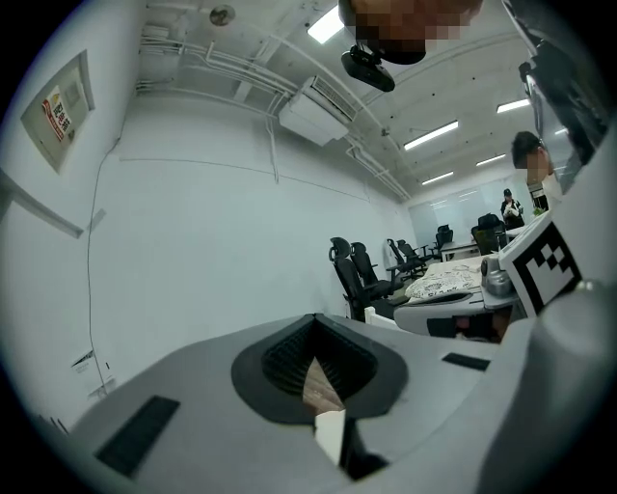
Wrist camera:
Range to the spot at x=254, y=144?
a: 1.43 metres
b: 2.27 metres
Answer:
a: 1.43 metres
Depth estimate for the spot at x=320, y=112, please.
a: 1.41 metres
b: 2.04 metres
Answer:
a: 1.41 metres
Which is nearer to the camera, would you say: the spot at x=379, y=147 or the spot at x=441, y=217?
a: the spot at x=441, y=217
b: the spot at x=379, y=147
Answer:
b: the spot at x=379, y=147
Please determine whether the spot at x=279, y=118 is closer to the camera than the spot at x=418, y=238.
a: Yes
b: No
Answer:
a: Yes
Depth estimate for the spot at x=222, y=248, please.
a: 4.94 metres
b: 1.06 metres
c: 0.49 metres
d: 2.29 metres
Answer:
b: 1.06 metres
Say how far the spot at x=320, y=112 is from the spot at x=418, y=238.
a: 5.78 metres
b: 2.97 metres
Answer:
a: 5.78 metres
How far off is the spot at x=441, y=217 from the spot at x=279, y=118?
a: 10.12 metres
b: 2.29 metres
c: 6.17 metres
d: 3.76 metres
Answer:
c: 6.17 metres
